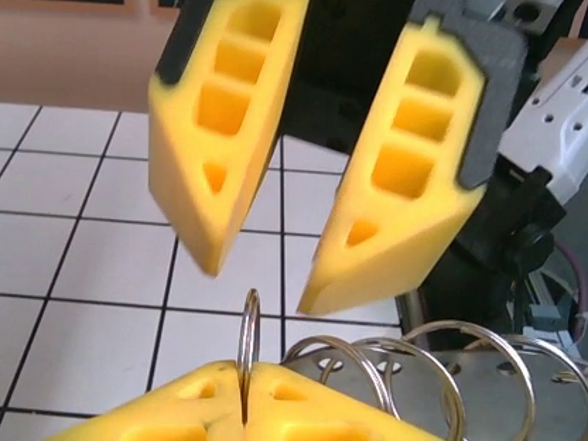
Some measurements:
1. I need to know which is nearer the camera, the spot at pixel (x=133, y=279) or the spot at pixel (x=293, y=177). Answer in a sentence.
The spot at pixel (x=133, y=279) is closest.
2. Could you tell me how far apart the spot at pixel (x=133, y=279) and the spot at pixel (x=160, y=177) really are? Tell me briefly.
Straight line: 38.8 centimeters.
3. Work out which of the spot at pixel (x=125, y=109) and the spot at pixel (x=289, y=47) is closer to the camera. Tell me briefly.
Should be the spot at pixel (x=289, y=47).
4. Would you say the spot at pixel (x=300, y=222) is behind the spot at pixel (x=177, y=154), depth-wise, from the camera's view? Write 1 for yes and 0 for no.
1
5. In this photo, does the spot at pixel (x=160, y=177) lie less than 6 centimeters from the point the shot was taken from? Write 1 for yes and 0 for no.
0
6. What's the spatial distance between the spot at pixel (x=300, y=222) and the spot at pixel (x=289, y=47)? Tell me briefly.
Around 44.7 centimeters, point to point.
